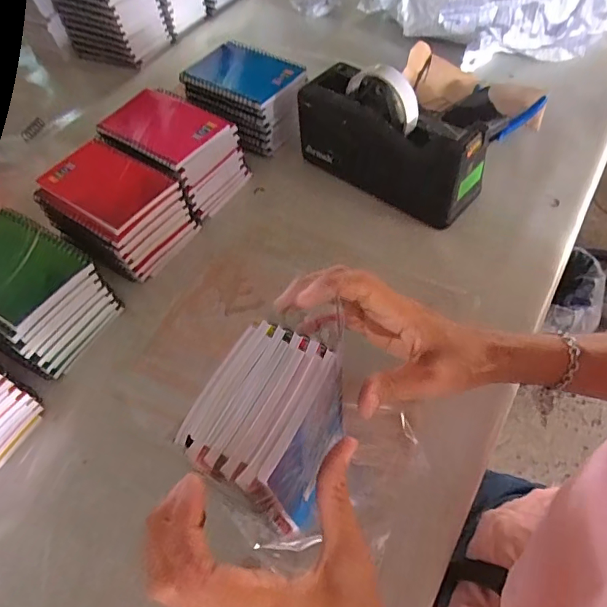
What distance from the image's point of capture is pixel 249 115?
0.528 m

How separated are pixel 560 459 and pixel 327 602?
3.430 ft

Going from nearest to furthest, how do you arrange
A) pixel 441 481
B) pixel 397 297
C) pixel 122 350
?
pixel 397 297 < pixel 441 481 < pixel 122 350

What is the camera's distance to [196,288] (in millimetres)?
465

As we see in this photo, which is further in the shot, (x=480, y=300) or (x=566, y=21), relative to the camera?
(x=566, y=21)

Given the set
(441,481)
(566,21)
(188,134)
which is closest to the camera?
(441,481)

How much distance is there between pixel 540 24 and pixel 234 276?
20.76 inches

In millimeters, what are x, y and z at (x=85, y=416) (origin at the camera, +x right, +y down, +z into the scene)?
(-187, 97, 398)

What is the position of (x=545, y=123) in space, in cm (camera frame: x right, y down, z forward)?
(29.3, -21.7, 56.0)

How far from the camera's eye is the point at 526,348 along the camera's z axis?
324mm

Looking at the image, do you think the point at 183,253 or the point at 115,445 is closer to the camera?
the point at 115,445

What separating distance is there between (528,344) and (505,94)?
40.4 cm

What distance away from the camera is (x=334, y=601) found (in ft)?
0.739

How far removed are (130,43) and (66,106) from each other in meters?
0.179

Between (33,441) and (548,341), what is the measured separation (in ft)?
1.353

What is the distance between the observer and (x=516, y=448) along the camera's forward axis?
1.093m

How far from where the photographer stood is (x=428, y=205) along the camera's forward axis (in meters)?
0.478

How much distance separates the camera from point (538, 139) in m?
0.549

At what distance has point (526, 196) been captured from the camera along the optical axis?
49.6 cm

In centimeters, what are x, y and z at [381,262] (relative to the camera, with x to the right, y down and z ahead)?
(8.0, -4.1, 47.2)

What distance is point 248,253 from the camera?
487 millimetres

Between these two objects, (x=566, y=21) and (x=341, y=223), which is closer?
(x=341, y=223)

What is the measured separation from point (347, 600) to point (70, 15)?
2.623ft
